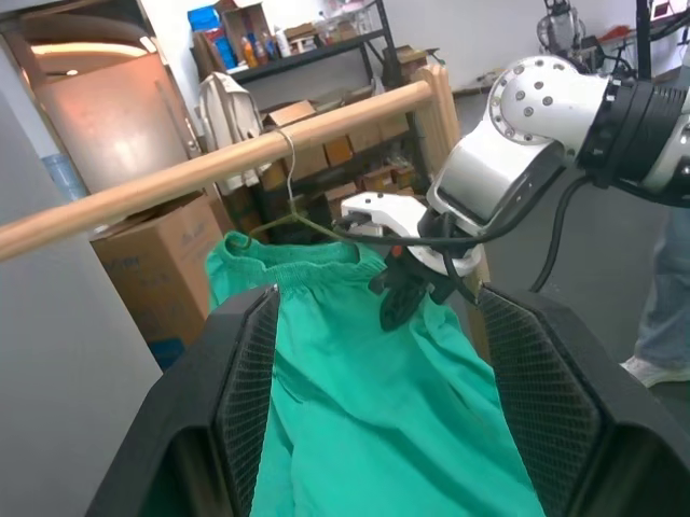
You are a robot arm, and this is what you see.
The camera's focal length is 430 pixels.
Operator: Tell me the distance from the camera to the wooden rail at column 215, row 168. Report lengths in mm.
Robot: It's 362mm away.
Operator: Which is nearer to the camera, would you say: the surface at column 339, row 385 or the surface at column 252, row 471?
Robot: The surface at column 252, row 471 is closest.
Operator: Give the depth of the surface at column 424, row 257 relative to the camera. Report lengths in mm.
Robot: Its depth is about 324mm.
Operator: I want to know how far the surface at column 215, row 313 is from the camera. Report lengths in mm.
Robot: About 83mm from the camera.
